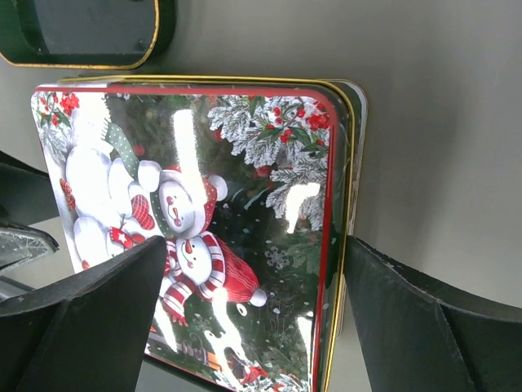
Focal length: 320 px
How big is the gap between the gripper tips and the tray at pixel (234, 167) in cm? Roughly is fine. Digits only. 4
